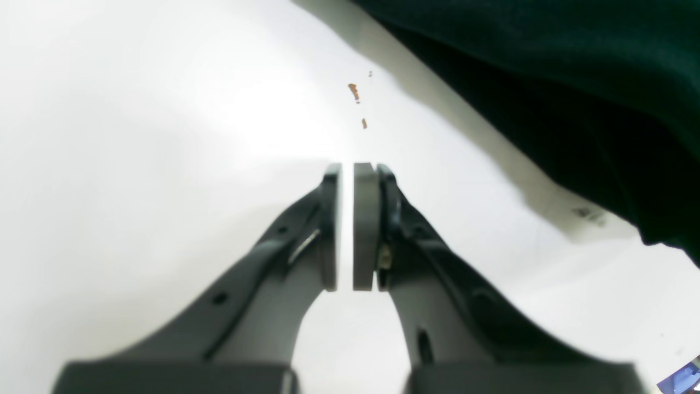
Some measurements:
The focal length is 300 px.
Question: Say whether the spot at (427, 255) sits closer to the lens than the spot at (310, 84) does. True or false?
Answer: True

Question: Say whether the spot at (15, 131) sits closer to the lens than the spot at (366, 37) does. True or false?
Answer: False

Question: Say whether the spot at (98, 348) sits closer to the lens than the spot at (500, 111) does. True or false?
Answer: False

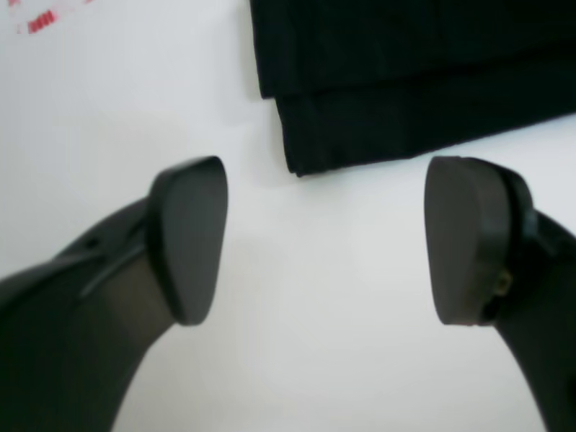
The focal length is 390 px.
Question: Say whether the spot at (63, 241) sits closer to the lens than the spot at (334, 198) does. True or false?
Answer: False

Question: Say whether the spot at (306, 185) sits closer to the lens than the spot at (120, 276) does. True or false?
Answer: False

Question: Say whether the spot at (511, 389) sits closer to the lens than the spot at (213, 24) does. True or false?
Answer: True

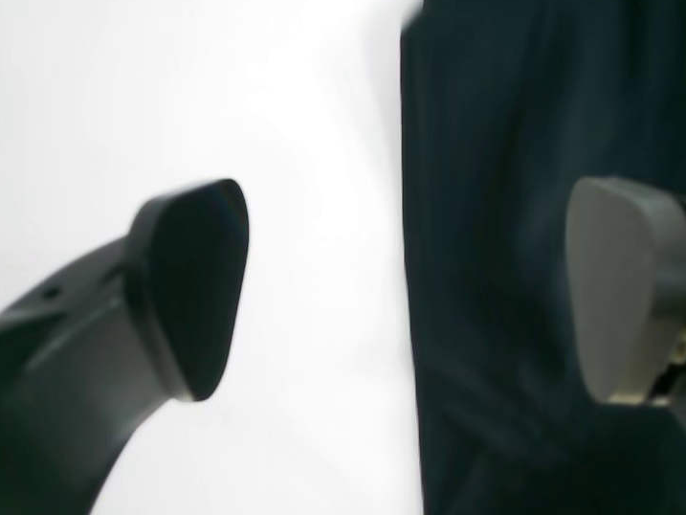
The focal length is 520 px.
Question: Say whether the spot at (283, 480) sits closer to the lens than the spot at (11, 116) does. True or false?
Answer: True

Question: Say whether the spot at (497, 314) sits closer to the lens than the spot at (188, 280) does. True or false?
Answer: False

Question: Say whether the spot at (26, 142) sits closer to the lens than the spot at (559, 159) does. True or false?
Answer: False

